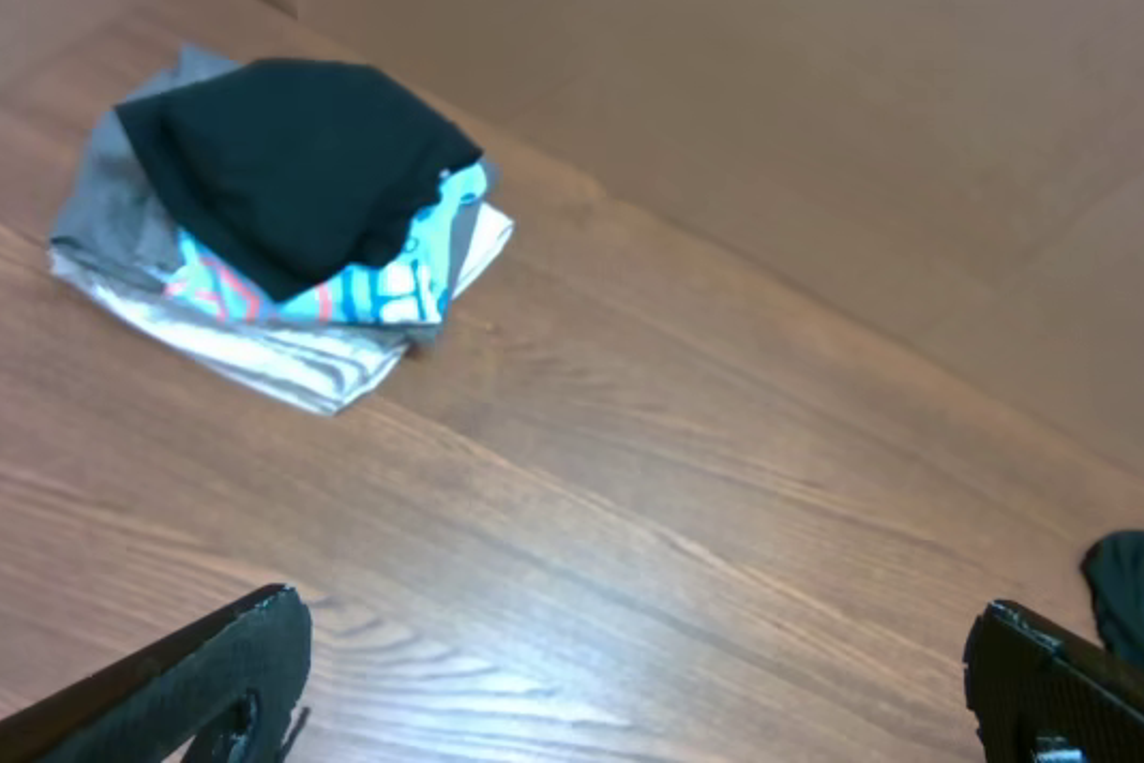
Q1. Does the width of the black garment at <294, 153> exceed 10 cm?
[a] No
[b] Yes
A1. b

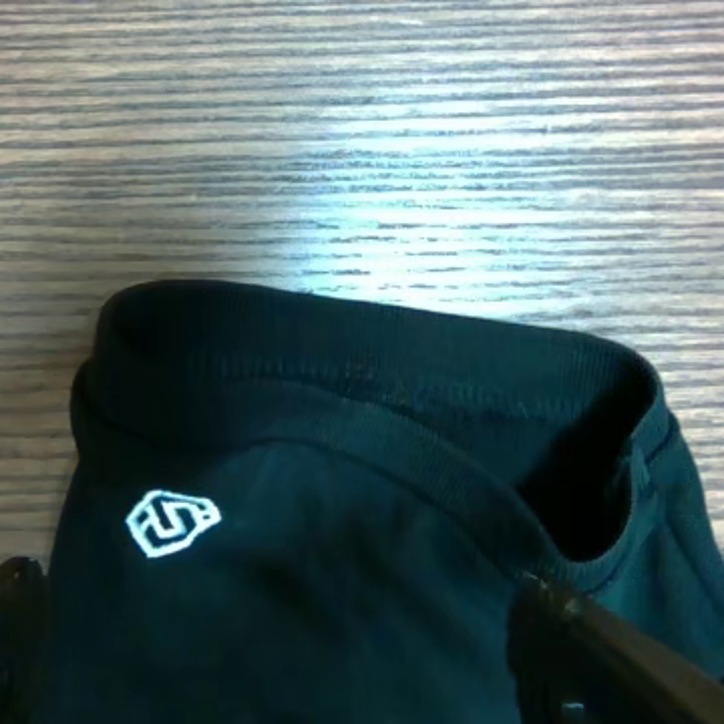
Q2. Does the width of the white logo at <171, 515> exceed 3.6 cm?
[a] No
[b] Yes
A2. a

